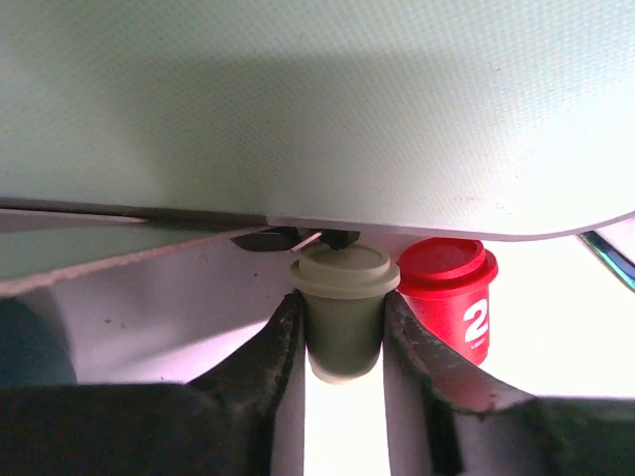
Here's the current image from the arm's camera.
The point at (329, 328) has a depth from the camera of 12.1 cm.
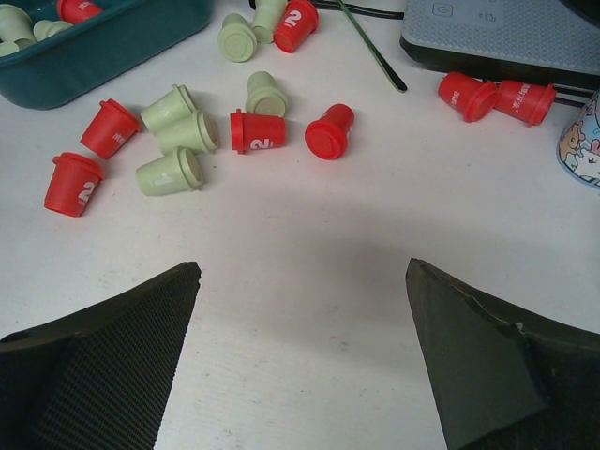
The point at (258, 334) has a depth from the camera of 24.9 cm.
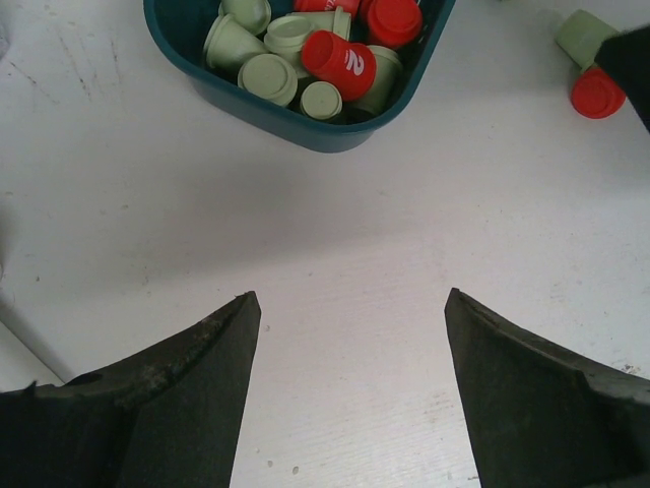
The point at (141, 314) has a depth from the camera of 25.4 cm.
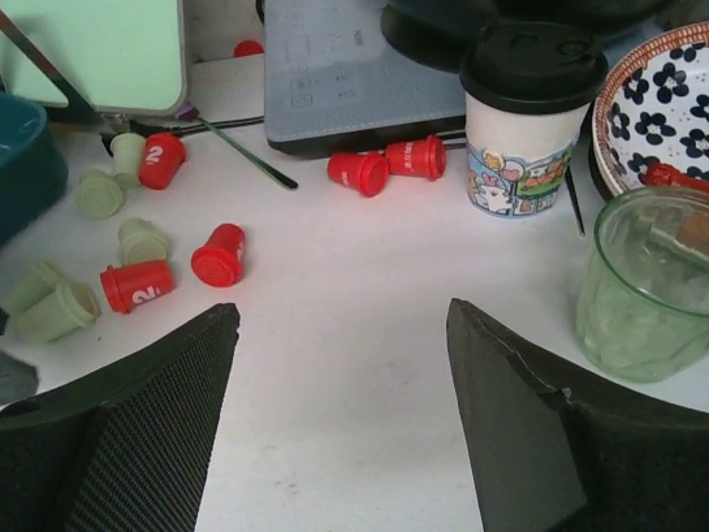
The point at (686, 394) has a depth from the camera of 29.4 cm.
